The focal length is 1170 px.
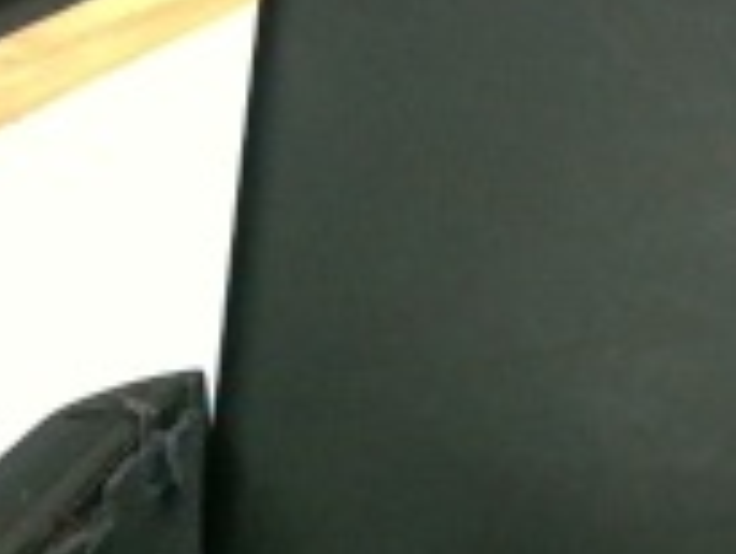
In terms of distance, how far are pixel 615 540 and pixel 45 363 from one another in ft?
0.87

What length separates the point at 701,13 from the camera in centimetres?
9.2

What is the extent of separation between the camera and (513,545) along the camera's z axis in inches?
3.14

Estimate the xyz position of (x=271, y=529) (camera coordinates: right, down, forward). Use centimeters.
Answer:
(-0.7, 1.8, 8.3)

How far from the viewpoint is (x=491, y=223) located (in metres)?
0.09

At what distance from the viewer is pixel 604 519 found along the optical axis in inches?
3.13

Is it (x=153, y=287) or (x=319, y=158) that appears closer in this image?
(x=319, y=158)

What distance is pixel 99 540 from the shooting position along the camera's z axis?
7.4 cm

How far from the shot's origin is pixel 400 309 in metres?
0.09

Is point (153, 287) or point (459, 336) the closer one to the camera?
point (459, 336)

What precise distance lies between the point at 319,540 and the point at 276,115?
0.107ft

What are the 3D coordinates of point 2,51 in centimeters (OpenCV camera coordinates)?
(-14.1, -8.7, 50.3)

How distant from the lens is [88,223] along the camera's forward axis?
36.9 cm

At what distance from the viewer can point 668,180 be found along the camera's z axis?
0.09 metres

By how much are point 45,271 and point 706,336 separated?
0.29m

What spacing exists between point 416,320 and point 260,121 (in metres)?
0.02

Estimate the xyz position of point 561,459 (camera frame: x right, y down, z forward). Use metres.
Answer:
(0.014, 0.013, 0.081)

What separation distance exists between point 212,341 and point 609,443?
0.24m

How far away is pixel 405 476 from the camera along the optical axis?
0.08 meters

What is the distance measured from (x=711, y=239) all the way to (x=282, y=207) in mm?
32
